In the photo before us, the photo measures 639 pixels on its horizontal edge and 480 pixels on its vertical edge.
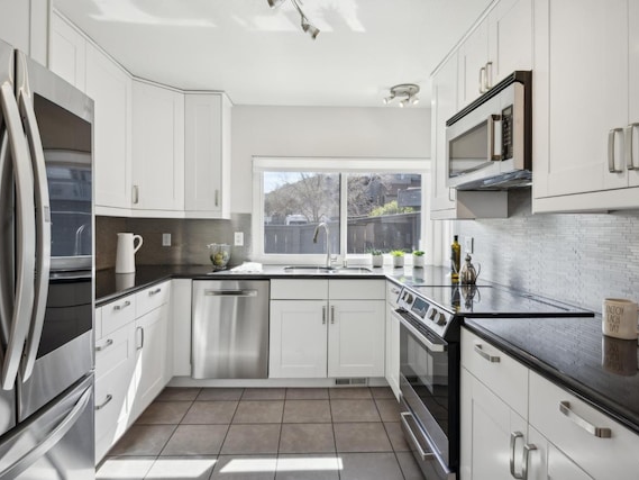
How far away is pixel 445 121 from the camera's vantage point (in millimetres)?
2508

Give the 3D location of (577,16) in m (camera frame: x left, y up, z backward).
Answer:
(-0.87, 0.75, -1.30)

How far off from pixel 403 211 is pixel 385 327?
1.26 m

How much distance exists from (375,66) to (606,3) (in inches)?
68.0

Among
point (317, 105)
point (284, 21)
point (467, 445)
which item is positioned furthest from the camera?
point (317, 105)

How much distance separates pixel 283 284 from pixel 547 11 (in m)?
2.28

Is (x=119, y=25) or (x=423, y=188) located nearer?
(x=119, y=25)

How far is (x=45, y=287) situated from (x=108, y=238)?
241 centimetres

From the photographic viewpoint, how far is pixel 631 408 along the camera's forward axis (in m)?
0.76

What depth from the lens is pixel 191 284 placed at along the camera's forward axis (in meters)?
3.00

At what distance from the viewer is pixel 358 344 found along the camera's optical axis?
3056mm

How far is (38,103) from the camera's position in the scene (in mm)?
1081

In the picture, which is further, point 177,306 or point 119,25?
point 177,306

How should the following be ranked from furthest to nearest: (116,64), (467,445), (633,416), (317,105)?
1. (317,105)
2. (116,64)
3. (467,445)
4. (633,416)

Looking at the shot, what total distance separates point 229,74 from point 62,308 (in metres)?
2.27

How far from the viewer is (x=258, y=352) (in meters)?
3.02

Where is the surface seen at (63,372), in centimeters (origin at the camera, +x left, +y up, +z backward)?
(79, -41, -121)

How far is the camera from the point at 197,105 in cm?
325

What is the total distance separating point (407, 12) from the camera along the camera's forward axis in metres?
2.08

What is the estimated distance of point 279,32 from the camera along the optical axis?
7.55 ft

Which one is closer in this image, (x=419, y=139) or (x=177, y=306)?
(x=177, y=306)

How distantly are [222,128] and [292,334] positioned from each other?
1.79 metres

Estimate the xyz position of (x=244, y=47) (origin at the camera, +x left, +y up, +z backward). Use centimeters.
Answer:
(48, 123, -250)
